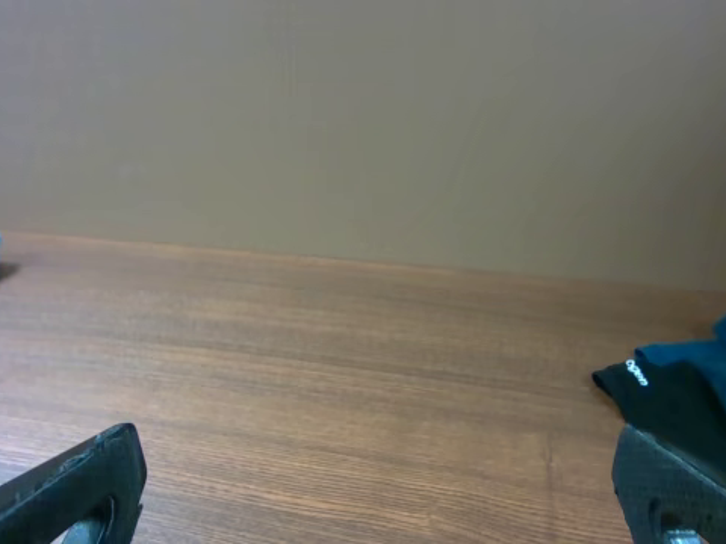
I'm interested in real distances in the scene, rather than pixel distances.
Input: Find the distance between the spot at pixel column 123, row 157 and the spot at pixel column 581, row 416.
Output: Roughly 0.613 metres
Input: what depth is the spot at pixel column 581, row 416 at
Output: Roughly 0.378 metres
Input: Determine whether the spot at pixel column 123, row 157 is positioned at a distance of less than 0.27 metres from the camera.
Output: No
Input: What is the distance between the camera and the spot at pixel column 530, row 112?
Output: Roughly 0.521 metres
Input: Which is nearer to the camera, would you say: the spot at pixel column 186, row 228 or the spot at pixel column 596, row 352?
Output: The spot at pixel column 596, row 352
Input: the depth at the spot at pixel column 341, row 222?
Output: Roughly 0.629 metres
